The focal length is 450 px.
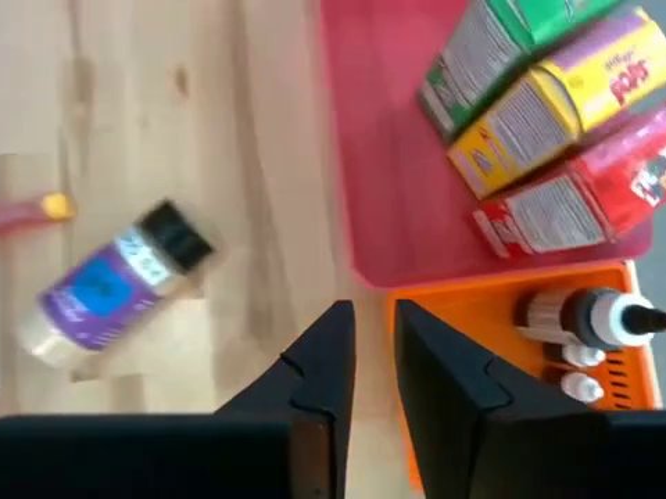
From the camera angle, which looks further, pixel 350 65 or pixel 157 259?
pixel 350 65

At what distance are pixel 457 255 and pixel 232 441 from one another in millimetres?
301

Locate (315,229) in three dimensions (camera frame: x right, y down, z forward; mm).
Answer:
(-12, -14, 316)

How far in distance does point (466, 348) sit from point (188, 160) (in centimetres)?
27.8

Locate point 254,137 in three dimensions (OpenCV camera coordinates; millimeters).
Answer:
(-56, -79, 321)

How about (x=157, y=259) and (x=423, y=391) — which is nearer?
(x=423, y=391)

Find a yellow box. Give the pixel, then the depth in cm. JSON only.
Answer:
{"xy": [564, 94], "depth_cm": 20.6}

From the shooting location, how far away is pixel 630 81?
208 millimetres

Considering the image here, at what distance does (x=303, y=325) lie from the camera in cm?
30.6

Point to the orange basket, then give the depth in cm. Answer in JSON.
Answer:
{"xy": [487, 313], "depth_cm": 31.6}

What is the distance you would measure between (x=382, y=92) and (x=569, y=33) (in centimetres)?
14.5

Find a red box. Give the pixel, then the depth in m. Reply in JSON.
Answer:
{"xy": [593, 182], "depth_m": 0.204}

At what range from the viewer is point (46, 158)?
0.30m

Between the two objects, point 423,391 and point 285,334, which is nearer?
point 423,391

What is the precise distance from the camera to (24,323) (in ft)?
0.82

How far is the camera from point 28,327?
0.812 ft

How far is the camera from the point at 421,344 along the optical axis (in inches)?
3.18

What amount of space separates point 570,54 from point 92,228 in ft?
0.98

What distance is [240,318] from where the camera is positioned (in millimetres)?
303

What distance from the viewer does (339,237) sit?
0.32m
